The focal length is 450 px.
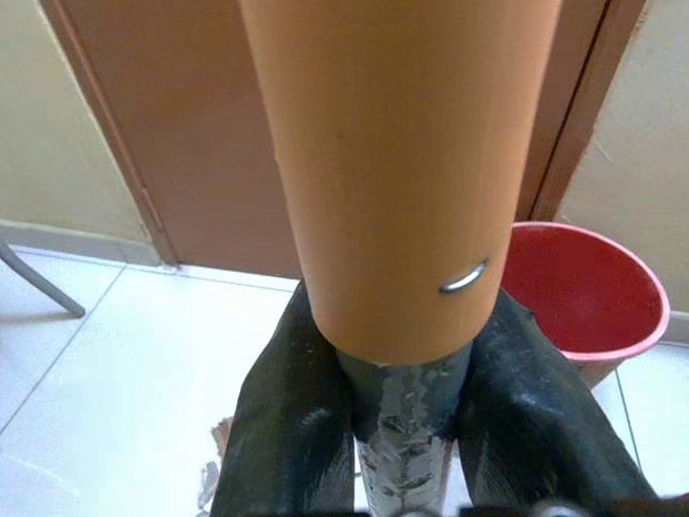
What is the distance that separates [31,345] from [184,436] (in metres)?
0.426

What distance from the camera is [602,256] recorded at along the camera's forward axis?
0.713 metres

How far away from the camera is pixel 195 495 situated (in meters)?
0.771

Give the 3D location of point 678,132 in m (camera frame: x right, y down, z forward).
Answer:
(0.459, -0.173, 0.608)

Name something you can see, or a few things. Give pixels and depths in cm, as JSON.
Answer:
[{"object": "broom", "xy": [408, 445], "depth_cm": 7.2}]

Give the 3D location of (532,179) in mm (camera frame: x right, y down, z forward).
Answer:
(299, -126, 712)

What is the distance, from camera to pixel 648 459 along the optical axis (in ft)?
2.525

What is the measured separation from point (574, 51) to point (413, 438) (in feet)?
2.051

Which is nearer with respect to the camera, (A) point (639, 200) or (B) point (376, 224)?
(B) point (376, 224)

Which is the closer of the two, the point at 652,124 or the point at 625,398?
the point at 652,124

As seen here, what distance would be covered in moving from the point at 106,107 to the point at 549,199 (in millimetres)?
781

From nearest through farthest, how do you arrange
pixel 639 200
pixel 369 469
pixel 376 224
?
pixel 376 224 < pixel 369 469 < pixel 639 200

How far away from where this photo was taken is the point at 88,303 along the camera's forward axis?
104.4 centimetres

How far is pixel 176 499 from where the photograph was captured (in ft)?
2.516

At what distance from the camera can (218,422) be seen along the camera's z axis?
2.797 ft

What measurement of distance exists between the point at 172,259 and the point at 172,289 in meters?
0.072

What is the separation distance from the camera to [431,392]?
6.3 cm

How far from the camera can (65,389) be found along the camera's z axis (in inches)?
35.68
